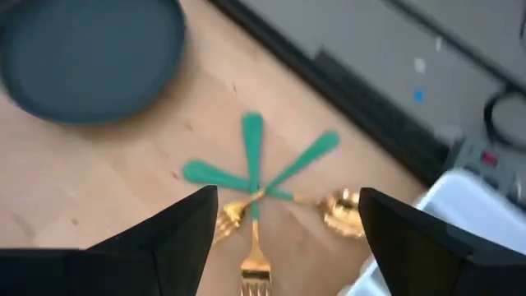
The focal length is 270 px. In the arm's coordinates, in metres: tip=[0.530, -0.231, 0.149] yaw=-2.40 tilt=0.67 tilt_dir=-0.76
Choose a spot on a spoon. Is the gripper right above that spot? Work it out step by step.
Spoon: at (337, 206)
Going straight down, the gripper lands at: (283, 216)
Gap right in the picture ≈ 0.049 m
Gap up in the picture ≈ 0.009 m
Picture right, in the arm's axes = (cos(yaw), sin(yaw)) = (cos(-2.40), sin(-2.40)) = (-0.737, -0.675)
Picture up, in the arm's axes = (-sin(yaw), cos(yaw)) = (0.675, -0.737)
Move = gap right * picture right + gap up * picture up = 0.049 * (-0.737, -0.675) + 0.009 * (0.675, -0.737) = (-0.030, -0.040) m
Target = tip + move = (0.530, -0.231) + (-0.030, -0.040) = (0.500, -0.271) m
Length of the move = sqrt((-0.030)^2 + (-0.040)^2) = 0.050 m
Lined up (within 0.02 m)? 0.050 >= 0.02, so no
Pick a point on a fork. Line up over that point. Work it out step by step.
Fork: at (231, 215)
Going straight down, the gripper lands at: (283, 216)
Gap right in the picture ≈ -0.047 m
Gap up in the picture ≈ 0.001 m
Picture right, in the arm's axes = (cos(yaw), sin(yaw)) = (cos(-2.40), sin(-2.40)) = (-0.737, -0.675)
Picture up, in the arm's axes = (-sin(yaw), cos(yaw)) = (0.675, -0.737)
Move = gap right * picture right + gap up * picture up = -0.047 * (-0.737, -0.675) + 0.001 * (0.675, -0.737) = (0.035, 0.031) m
Target = tip + move = (0.530, -0.231) + (0.035, 0.031) = (0.565, -0.200) m
Length of the move = sqrt(0.035^2 + 0.031^2) = 0.047 m
Already lined up (within 0.02 m)? 0.047 >= 0.02, so no
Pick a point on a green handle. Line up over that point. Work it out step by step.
Green handle: at (252, 119)
Going straight down, the gripper lands at: (283, 216)
Gap right in the picture ≈ -0.030 m
Gap up in the picture ≈ 0.095 m
Picture right, in the arm's axes = (cos(yaw), sin(yaw)) = (cos(-2.40), sin(-2.40)) = (-0.737, -0.675)
Picture up, in the arm's axes = (-sin(yaw), cos(yaw)) = (0.675, -0.737)
Move = gap right * picture right + gap up * picture up = -0.030 * (-0.737, -0.675) + 0.095 * (0.675, -0.737) = (0.086, -0.050) m
Target = tip + move = (0.530, -0.231) + (0.086, -0.050) = (0.616, -0.281) m
Length of the move = sqrt(0.086^2 + (-0.050)^2) = 0.099 m
Already lined up (within 0.02 m)? 0.099 >= 0.02, so no
